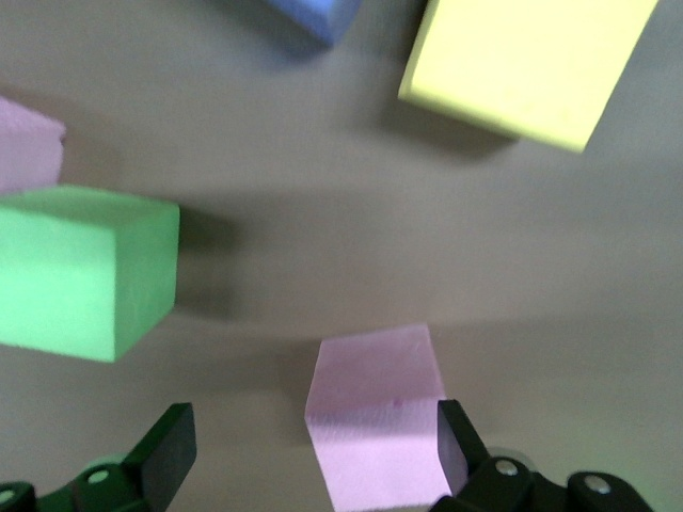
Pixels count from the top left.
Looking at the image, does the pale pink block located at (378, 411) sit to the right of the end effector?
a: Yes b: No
a
